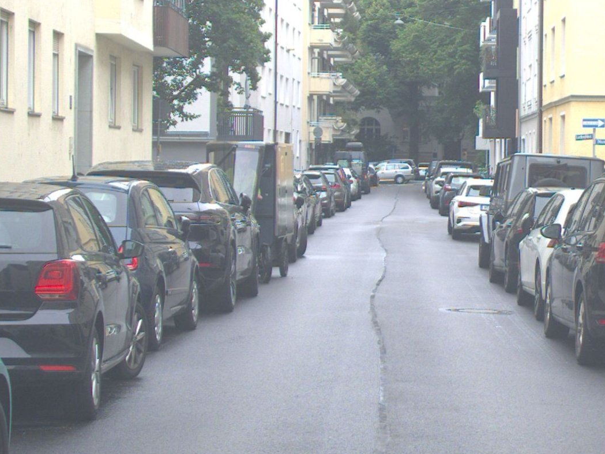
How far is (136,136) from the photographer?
4368 centimetres

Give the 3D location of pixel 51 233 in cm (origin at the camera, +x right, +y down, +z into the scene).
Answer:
(-148, 4, 1176)

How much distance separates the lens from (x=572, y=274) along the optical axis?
18570 millimetres

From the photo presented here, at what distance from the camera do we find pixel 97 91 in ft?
130

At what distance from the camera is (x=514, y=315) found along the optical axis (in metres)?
22.3

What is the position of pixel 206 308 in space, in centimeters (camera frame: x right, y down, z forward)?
(-93, 78, 1911)

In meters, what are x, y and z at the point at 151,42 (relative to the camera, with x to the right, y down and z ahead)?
(-3.31, -4.02, 43.60)

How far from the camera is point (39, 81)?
106 feet

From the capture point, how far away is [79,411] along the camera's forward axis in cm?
1186

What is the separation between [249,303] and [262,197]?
6.58 metres

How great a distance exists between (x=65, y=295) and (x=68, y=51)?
23.6 meters

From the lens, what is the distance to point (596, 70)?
64.1 meters

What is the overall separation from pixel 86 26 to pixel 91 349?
25.3 metres

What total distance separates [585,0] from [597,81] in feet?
9.42

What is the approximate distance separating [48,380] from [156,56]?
36.0 m

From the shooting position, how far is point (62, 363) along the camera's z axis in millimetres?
11722

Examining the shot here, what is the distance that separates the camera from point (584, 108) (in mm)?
65985

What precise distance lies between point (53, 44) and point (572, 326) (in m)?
16.8
